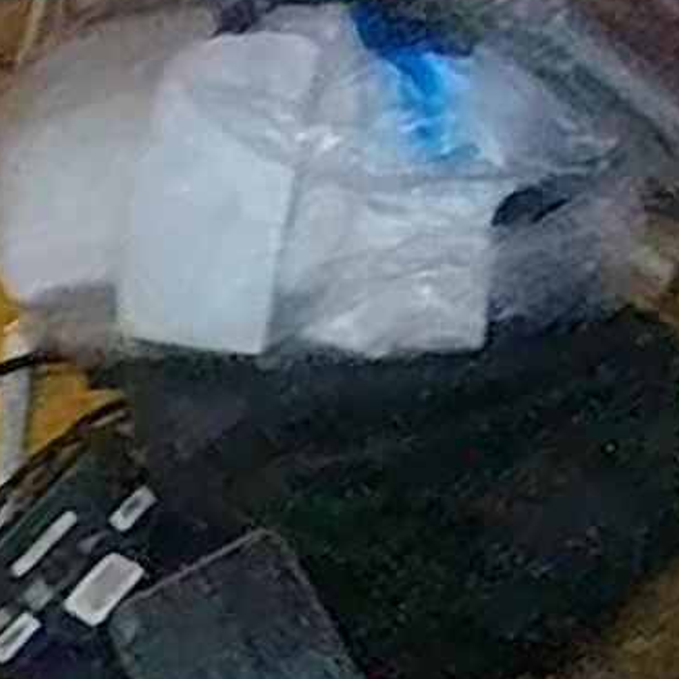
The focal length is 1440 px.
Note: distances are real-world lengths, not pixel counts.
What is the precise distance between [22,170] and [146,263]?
0.07 metres

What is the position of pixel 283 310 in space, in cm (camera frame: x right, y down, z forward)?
(-2.3, -1.2, 58.7)

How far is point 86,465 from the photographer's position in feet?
2.02

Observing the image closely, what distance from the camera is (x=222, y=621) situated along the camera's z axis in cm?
56.0

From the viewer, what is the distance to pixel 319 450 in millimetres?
601

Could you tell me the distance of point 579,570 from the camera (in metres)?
0.61

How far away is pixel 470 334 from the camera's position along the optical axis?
59.0 cm

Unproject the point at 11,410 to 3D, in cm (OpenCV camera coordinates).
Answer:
(-15.6, 3.4, 67.9)

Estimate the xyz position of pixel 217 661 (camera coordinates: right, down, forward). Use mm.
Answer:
(-47, 123, 557)

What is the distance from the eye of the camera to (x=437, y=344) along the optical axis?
595 mm

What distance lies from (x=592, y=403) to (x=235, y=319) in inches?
5.88

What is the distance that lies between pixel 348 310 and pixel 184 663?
0.15 meters

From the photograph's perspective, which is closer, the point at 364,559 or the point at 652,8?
the point at 364,559

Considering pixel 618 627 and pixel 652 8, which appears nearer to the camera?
pixel 618 627

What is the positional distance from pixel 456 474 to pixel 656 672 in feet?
0.36

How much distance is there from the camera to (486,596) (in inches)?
23.68

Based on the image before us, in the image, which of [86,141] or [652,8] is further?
[652,8]

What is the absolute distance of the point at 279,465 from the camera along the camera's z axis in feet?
1.96

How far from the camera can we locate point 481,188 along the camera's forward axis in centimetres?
54.0

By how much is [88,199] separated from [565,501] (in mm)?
233

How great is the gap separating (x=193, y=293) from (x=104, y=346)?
0.196 feet
